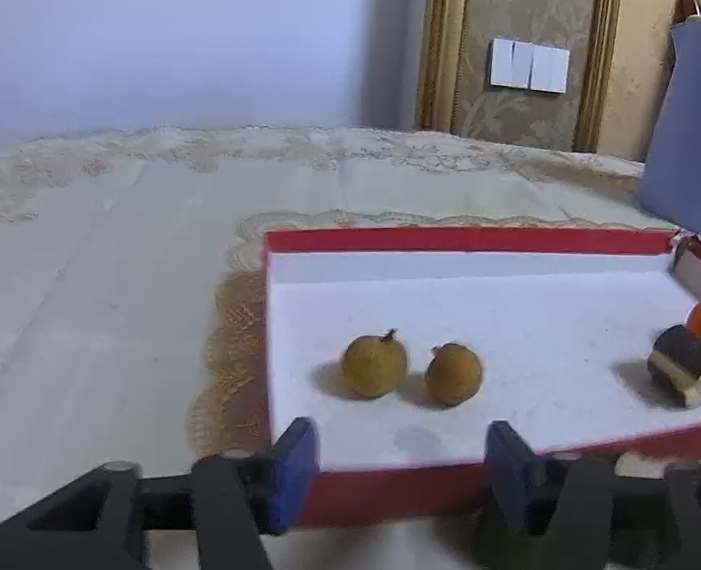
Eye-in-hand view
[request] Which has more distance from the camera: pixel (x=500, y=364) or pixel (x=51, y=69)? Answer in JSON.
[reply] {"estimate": "pixel (x=51, y=69)"}
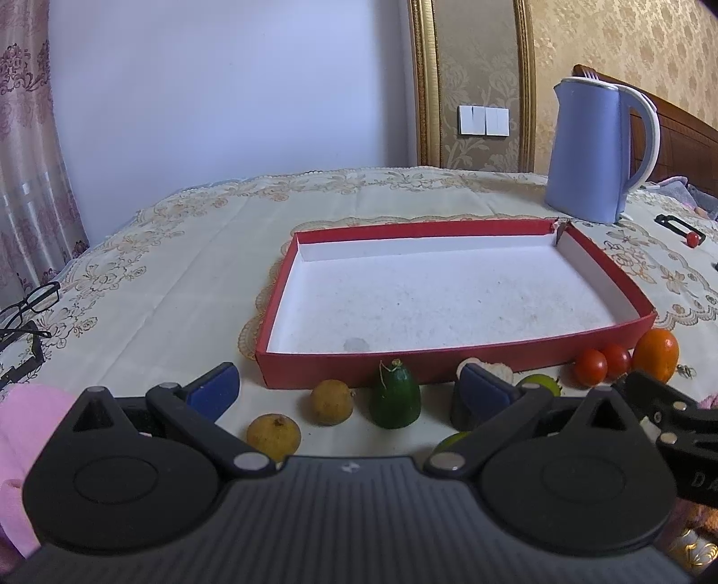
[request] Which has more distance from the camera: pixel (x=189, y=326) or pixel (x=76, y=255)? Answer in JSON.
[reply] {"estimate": "pixel (x=76, y=255)"}
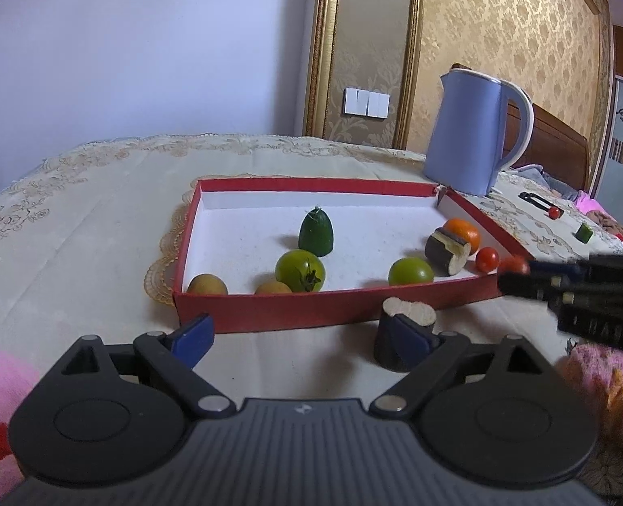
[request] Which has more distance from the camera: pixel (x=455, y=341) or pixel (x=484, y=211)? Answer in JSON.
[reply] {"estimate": "pixel (x=484, y=211)"}
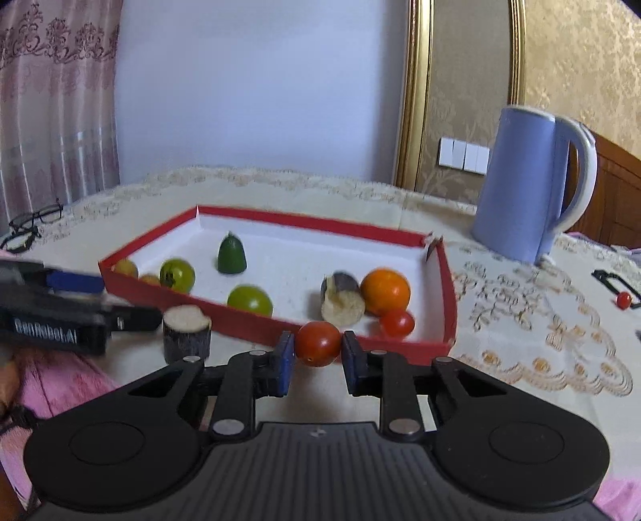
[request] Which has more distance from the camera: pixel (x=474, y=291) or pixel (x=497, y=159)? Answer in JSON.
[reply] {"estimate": "pixel (x=497, y=159)"}
